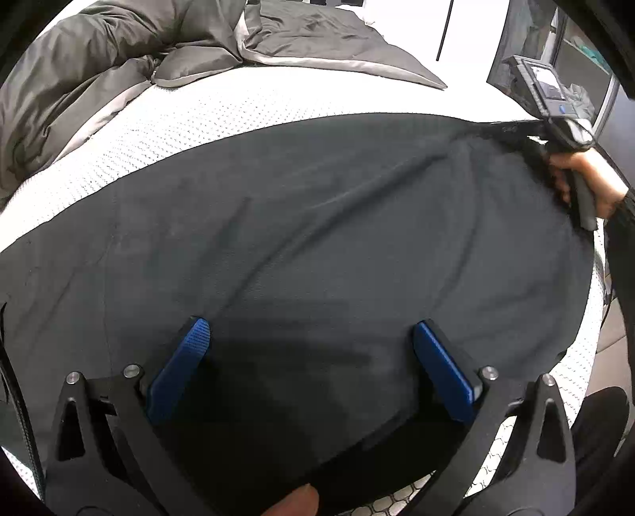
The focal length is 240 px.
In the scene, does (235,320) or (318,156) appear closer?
(235,320)

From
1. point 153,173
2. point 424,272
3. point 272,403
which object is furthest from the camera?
point 153,173

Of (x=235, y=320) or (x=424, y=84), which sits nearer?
(x=235, y=320)

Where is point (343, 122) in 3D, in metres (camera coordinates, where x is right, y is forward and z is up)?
(0.034, 0.230, 0.138)

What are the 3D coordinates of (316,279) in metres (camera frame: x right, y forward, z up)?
(0.003, 0.136, -0.014)

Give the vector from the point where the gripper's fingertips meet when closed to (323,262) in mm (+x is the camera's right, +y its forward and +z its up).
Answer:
(8, 11, 30)

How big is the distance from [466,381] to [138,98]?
2.129 feet

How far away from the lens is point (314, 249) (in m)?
0.146

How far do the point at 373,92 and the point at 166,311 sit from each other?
0.466 meters

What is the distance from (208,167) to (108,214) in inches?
4.11

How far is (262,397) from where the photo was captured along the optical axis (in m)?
0.102

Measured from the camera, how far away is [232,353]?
114 millimetres

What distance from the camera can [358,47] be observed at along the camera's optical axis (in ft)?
1.511

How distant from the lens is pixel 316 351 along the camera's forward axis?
115mm

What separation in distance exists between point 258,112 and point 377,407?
14.18 inches

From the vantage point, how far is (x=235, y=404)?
0.326 feet

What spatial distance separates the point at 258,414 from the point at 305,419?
0.023m

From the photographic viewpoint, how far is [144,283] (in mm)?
131

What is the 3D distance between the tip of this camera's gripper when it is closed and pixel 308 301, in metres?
0.010

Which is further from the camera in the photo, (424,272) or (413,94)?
(413,94)

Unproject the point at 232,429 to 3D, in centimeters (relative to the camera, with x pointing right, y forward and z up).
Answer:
(-3.7, 9.0, -8.3)

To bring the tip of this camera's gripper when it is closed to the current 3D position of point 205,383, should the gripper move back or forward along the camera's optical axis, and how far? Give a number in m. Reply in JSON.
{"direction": "back", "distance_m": 0.027}

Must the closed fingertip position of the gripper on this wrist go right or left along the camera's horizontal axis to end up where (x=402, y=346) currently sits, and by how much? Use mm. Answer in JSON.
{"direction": "right", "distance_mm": 48}

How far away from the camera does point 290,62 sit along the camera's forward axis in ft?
1.439

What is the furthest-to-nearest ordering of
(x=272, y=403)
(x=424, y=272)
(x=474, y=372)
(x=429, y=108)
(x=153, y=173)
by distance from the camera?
1. (x=429, y=108)
2. (x=153, y=173)
3. (x=424, y=272)
4. (x=272, y=403)
5. (x=474, y=372)

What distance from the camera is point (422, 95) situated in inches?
15.67

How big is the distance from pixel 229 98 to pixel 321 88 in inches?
6.35
